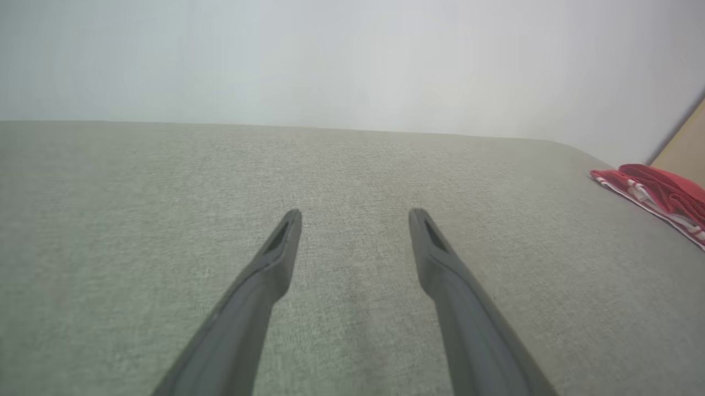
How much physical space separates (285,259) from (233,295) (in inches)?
0.76

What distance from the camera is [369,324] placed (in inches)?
5.35

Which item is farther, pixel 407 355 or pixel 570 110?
pixel 570 110

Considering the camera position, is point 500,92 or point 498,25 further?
point 500,92

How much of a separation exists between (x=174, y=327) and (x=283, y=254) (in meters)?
0.078

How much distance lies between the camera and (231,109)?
0.451m

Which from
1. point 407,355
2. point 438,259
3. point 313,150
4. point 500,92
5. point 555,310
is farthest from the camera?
point 500,92

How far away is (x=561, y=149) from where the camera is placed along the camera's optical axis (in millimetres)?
466

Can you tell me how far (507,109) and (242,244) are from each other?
694 millimetres

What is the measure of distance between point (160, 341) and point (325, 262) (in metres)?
0.086

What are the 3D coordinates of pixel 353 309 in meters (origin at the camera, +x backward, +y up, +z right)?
(-0.140, -0.053, 0.000)

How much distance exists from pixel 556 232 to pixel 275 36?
45.5cm

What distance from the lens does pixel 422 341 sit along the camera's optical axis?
5.32 inches

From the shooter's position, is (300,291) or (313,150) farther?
(313,150)

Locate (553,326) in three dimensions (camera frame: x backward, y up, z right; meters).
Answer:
(-0.156, -0.072, 0.120)

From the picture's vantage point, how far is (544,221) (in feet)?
0.792

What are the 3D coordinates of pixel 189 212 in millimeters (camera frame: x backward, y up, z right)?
(-172, -2, -107)

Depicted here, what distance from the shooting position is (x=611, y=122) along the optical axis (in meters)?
0.772

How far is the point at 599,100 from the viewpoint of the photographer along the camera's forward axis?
2.305 feet

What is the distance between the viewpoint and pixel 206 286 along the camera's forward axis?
134 mm

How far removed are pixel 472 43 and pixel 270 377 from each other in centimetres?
62.5

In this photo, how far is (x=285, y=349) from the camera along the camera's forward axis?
0.120 meters

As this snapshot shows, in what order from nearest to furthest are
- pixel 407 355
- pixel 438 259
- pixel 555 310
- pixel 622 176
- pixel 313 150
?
pixel 438 259 < pixel 407 355 < pixel 555 310 < pixel 313 150 < pixel 622 176
